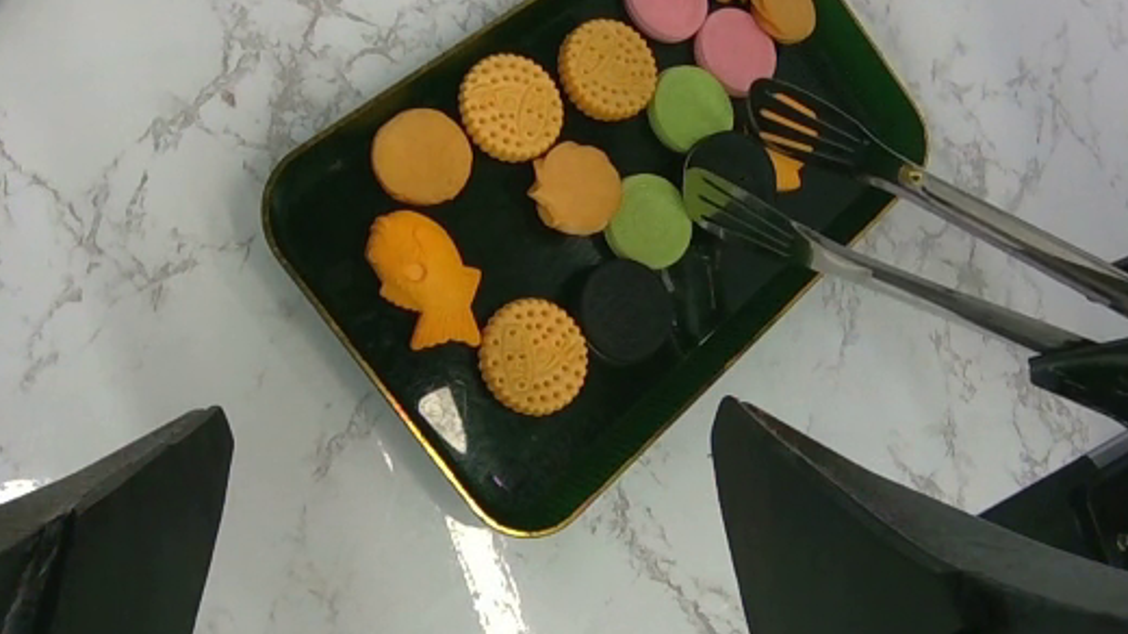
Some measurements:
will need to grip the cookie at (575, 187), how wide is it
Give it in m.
0.038 metres
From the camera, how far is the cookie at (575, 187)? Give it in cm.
36.7 centimetres
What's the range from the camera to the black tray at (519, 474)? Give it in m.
0.356 metres
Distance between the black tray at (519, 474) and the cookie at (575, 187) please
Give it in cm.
12.5 centimetres
